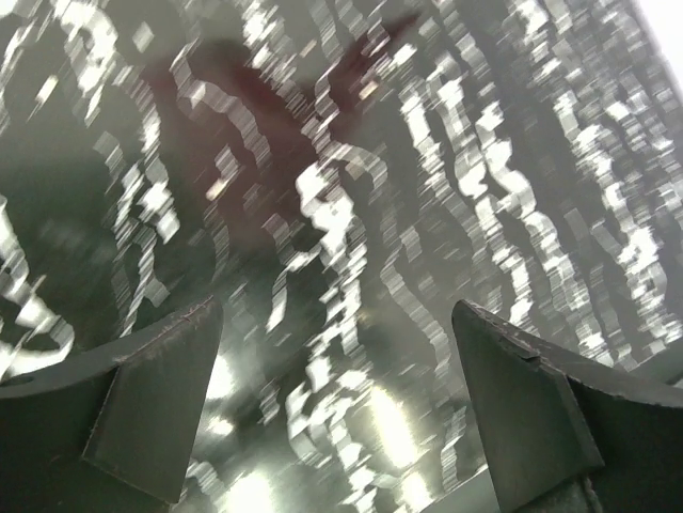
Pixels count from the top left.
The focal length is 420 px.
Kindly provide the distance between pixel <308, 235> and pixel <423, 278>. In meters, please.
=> The distance is about 0.081 meters.
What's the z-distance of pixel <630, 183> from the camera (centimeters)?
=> I'd estimate 42.1 centimeters.
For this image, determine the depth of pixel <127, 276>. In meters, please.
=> Approximately 0.192 meters.
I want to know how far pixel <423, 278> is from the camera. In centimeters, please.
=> 26.9 centimeters, roughly.
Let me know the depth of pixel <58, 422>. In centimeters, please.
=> That's 6.6 centimeters.
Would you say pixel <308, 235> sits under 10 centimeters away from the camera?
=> no
